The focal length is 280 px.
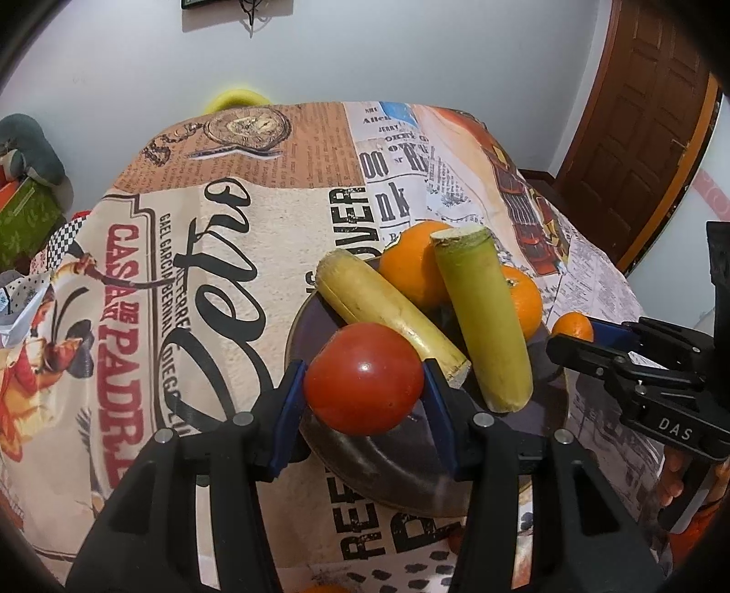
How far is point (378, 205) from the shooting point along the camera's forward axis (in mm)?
291

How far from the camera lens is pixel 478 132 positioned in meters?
0.41

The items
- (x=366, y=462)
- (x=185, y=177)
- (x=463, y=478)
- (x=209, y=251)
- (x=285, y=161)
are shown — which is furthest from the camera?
(x=285, y=161)

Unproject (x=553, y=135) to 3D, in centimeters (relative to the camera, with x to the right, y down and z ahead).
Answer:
(135.7, -114.8, 144.8)

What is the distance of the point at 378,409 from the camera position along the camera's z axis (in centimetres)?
9.4

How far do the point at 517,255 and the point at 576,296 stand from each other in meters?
0.08

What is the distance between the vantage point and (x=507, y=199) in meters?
0.32

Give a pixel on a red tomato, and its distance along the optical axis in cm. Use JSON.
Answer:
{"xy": [363, 377], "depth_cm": 9.5}

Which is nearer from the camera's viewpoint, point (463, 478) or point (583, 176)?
point (463, 478)

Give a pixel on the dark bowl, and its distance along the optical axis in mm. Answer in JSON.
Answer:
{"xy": [410, 475], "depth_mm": 125}

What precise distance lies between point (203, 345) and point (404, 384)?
0.14 metres

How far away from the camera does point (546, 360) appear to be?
0.18 meters

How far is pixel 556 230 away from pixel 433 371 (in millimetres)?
328

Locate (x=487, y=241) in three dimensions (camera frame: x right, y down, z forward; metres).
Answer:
(0.063, -0.027, 0.135)

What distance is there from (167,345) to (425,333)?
0.567ft

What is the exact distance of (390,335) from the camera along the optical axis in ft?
0.37

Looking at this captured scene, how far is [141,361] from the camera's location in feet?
0.51

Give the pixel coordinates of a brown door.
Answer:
[639,114]

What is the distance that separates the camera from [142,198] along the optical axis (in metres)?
0.23

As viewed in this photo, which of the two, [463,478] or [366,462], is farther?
[366,462]
